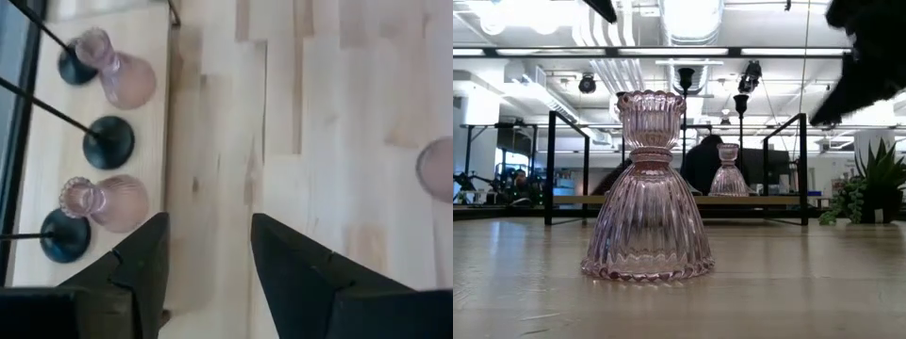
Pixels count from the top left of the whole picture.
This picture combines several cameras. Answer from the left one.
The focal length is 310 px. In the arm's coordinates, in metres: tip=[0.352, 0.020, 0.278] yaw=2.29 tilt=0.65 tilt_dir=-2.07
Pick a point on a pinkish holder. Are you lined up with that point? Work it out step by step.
Pinkish holder: at (106, 199)
Where the gripper would land if it went straight down: (250, 243)
Gap right in the picture ≈ -0.141 m
Gap up in the picture ≈ 0.042 m
Picture right, in the arm's axes = (cos(yaw), sin(yaw)) = (cos(2.29), sin(2.29)) = (-0.659, 0.752)
Picture up, in the arm's axes = (-sin(yaw), cos(yaw)) = (-0.752, -0.659)
Move = gap right × picture right + gap up × picture up = -0.141 × (-0.659, 0.752) + 0.042 × (-0.752, -0.659) = (0.061, -0.134) m
Goal = tip + move = (0.352, 0.020) + (0.061, -0.134) = (0.413, -0.114) m
Distance to move = √(0.061² + (-0.134)²) = 0.147 m
Lined up (within 0.02 m)? 0.147 ≥ 0.02, so no
